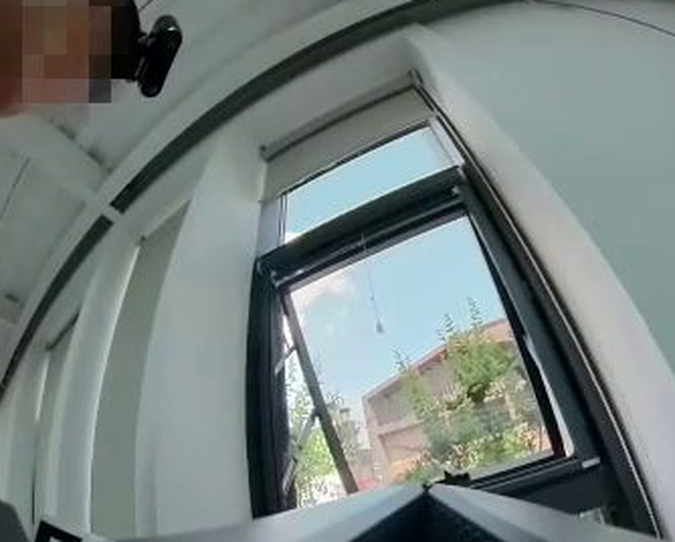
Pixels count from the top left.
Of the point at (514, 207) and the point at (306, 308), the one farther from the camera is the point at (306, 308).
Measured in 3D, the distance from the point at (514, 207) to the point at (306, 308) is 0.728 metres.
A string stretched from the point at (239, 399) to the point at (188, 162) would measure 1.154 metres.
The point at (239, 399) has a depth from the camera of 0.719 metres.
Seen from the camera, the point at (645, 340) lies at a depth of 0.204 metres.
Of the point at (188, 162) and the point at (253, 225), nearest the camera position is the point at (253, 225).
